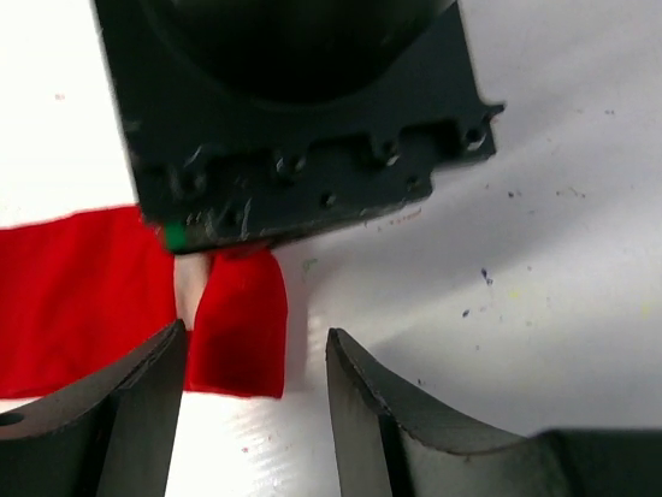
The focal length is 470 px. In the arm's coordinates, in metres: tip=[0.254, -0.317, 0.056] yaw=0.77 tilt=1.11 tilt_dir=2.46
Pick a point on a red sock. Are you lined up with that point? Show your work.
Red sock: at (37, 305)
Where the gripper would land if lowered vertically: (277, 344)
Gap right in the picture ≈ -0.116 m
Gap up in the picture ≈ 0.019 m
Picture right, in the arm's axes = (cos(yaw), sin(yaw)) = (cos(0.77), sin(0.77)) = (0.718, 0.696)
Picture up, in the arm's axes = (-sin(yaw), cos(yaw)) = (-0.696, 0.718)
Move = gap right × picture right + gap up × picture up = -0.116 × (0.718, 0.696) + 0.019 × (-0.696, 0.718) = (-0.097, -0.067) m
Goal = tip + move = (0.254, -0.317) + (-0.097, -0.067) = (0.157, -0.384) m
Distance to move = √((-0.097)² + (-0.067)²) = 0.118 m
Lined up (within 0.02 m)? 0.118 ≥ 0.02, so no
